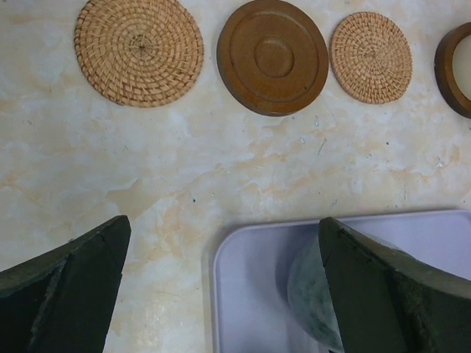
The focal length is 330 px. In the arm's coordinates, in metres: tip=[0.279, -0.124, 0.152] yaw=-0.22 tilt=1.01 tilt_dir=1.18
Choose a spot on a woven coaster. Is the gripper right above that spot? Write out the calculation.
Woven coaster: pixel (138, 42)
Going straight down, the gripper lands at: (186, 224)
Gap right in the image ≈ -0.043 m
Gap up in the image ≈ 0.153 m
Image right, in the arm's axes = (cos(yaw), sin(yaw)) = (cos(-0.22), sin(-0.22)) = (0.976, -0.218)
Image up, in the arm's axes = (-sin(yaw), cos(yaw)) = (0.218, 0.976)
Move = gap right * image right + gap up * image up = -0.043 * (0.976, -0.218) + 0.153 * (0.218, 0.976) = (-0.009, 0.159) m
Target = tip + move = (0.279, -0.124) + (-0.009, 0.159) = (0.270, 0.035) m
Distance to move = sqrt((-0.009)^2 + 0.159^2) = 0.159 m
Lined up (within 0.02 m)? 0.159 >= 0.02, so no
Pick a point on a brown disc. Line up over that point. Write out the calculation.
Brown disc: pixel (272, 53)
Going straight down, the gripper lands at: (186, 224)
Gap right in the image ≈ 0.077 m
Gap up in the image ≈ 0.158 m
Image right, in the arm's axes = (cos(yaw), sin(yaw)) = (cos(-0.22), sin(-0.22)) = (0.976, -0.218)
Image up, in the arm's axes = (-sin(yaw), cos(yaw)) = (0.218, 0.976)
Move = gap right * image right + gap up * image up = 0.077 * (0.976, -0.218) + 0.158 * (0.218, 0.976) = (0.110, 0.137) m
Target = tip + move = (0.279, -0.124) + (0.110, 0.137) = (0.389, 0.013) m
Distance to move = sqrt(0.110^2 + 0.137^2) = 0.176 m
Already lined up (within 0.02 m)? 0.176 >= 0.02, so no
